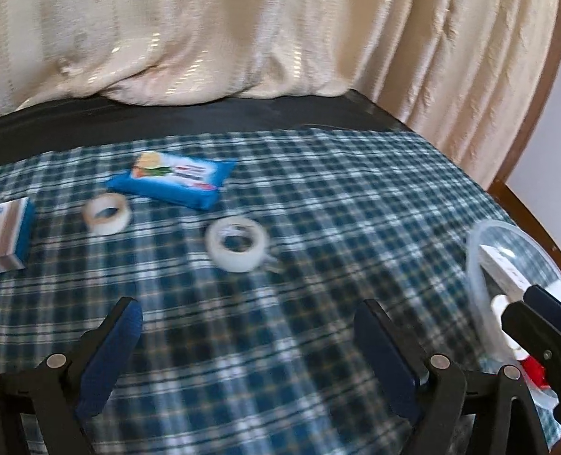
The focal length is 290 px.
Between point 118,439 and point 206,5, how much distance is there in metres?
0.489

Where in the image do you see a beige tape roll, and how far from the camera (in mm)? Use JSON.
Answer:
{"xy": [107, 213], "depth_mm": 203}

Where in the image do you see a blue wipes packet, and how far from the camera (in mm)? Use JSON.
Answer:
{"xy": [176, 178], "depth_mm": 226}

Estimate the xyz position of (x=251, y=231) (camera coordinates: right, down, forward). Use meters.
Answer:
(-0.021, 0.003, 0.215)

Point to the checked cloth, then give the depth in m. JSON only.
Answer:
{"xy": [293, 372], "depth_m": 0.159}

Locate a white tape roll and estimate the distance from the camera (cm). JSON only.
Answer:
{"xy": [237, 250], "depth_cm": 21.2}

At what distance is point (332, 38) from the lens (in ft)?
1.476

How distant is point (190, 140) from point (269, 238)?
162 mm

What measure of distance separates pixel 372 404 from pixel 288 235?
144 mm

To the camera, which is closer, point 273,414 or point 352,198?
point 273,414

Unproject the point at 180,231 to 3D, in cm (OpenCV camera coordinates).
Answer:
(-7.7, 0.4, 21.5)

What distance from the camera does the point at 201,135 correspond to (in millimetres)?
319

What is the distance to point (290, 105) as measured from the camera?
1.420ft

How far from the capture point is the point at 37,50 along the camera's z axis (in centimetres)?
22.9

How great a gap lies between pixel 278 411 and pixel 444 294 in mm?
177

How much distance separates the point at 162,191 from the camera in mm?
222

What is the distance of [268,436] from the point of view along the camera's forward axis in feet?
0.421

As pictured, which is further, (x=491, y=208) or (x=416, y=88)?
(x=416, y=88)

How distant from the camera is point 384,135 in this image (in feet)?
1.425

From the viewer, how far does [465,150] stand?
3.337 feet

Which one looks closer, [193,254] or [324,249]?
[193,254]
